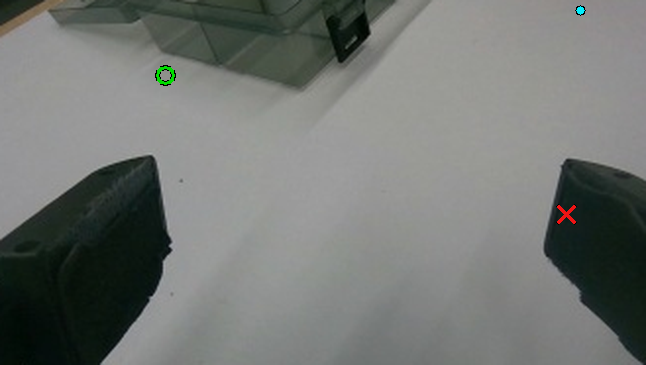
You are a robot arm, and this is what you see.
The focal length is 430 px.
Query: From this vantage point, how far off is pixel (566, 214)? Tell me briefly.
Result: 8.4 cm or so.
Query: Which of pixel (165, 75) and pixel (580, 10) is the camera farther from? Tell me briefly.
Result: Pixel (165, 75) sits farther back.
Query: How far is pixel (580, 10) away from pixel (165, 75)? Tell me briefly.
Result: Looks like 23.7 cm.
